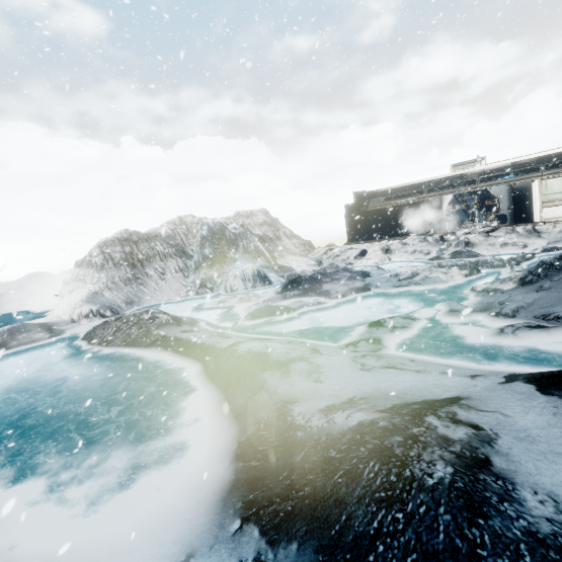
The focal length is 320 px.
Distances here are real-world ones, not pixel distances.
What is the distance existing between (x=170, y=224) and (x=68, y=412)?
73.4 ft

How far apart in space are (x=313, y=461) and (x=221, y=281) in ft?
59.8

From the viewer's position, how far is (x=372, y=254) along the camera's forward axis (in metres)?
23.4

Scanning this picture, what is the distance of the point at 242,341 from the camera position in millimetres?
9040

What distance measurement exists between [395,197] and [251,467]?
34060mm

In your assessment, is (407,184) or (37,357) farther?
(407,184)

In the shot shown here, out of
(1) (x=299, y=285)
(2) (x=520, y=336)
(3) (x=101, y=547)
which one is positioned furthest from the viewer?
(1) (x=299, y=285)

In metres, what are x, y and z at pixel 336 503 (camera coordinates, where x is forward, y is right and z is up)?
(3.26, 0.55, -2.21)

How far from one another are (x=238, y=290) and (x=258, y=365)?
40.5 feet

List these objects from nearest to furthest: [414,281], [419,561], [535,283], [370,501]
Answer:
[419,561] < [370,501] < [535,283] < [414,281]

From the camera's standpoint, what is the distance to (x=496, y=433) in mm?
3692

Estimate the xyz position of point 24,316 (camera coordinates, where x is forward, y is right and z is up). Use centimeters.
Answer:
(2434, -1986, -274)

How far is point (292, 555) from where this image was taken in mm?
2997

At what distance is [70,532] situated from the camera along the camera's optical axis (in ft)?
13.4

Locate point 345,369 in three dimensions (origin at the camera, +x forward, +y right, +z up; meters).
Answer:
(6.47, 1.27, -1.74)

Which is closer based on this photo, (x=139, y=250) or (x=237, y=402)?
(x=237, y=402)

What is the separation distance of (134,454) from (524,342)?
8.27m

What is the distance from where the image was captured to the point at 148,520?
402 cm

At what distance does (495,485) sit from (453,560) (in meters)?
0.80

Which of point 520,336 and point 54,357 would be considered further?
point 54,357

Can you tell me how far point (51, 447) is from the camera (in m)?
6.20

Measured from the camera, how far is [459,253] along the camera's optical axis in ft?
62.8

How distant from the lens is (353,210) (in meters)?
30.8
